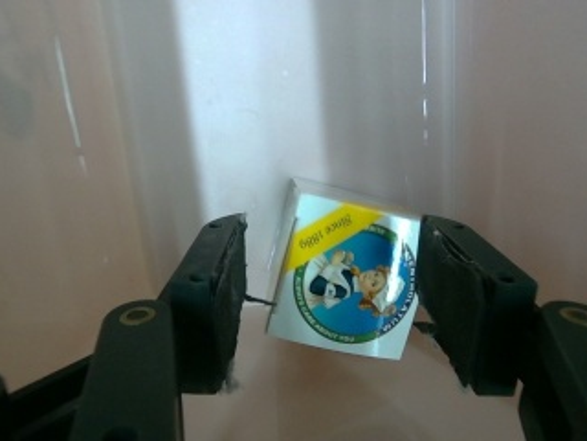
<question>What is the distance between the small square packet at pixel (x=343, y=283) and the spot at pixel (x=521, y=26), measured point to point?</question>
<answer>approx. 13 cm</answer>
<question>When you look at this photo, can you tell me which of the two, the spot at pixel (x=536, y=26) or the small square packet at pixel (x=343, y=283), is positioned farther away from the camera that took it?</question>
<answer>the spot at pixel (x=536, y=26)</answer>
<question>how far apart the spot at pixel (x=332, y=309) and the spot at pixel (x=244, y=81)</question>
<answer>approx. 10 cm</answer>
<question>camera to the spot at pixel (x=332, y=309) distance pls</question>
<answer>approx. 12 cm</answer>
